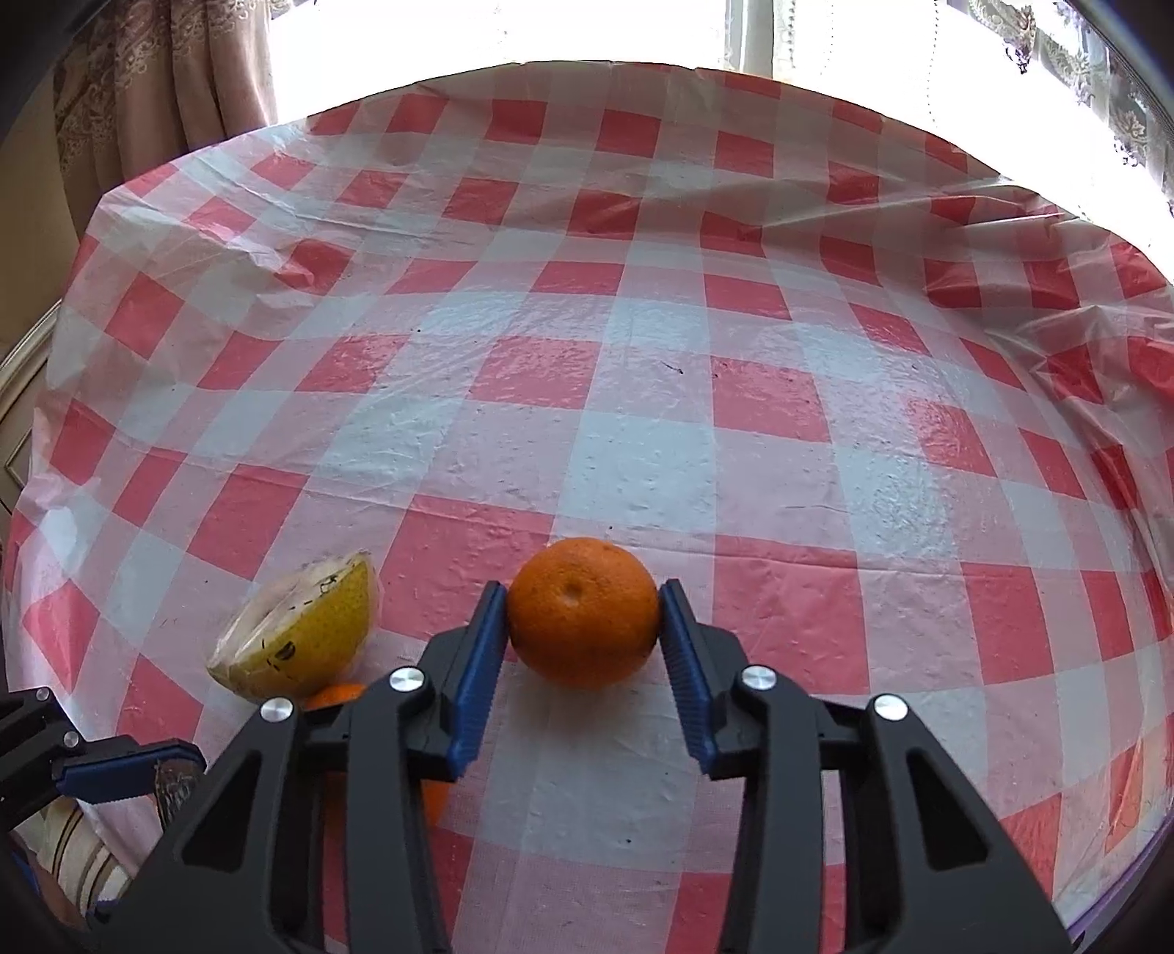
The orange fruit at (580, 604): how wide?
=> My estimate is 3.7 cm.
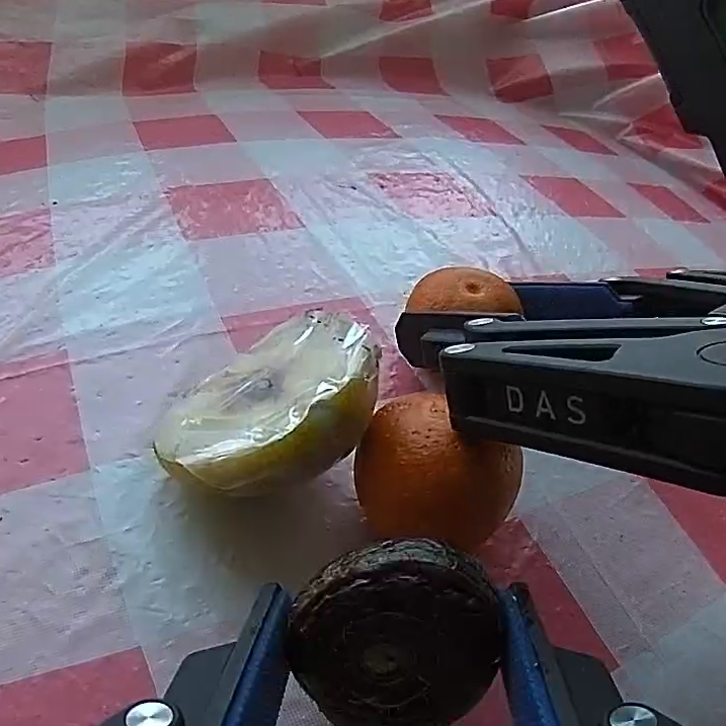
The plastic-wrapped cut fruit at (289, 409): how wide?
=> My estimate is 5.5 cm.
